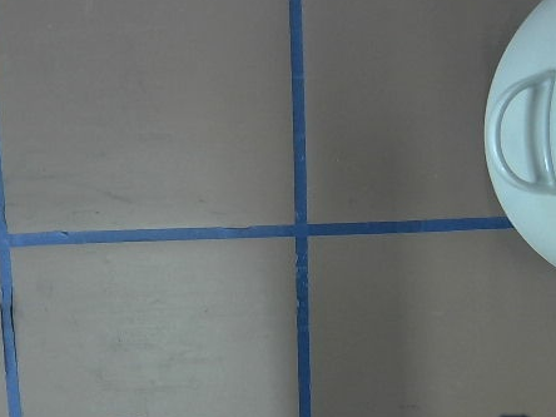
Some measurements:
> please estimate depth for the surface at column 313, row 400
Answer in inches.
18.8
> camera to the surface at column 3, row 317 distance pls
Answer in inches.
18.3
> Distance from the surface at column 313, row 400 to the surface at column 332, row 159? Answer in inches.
7.8
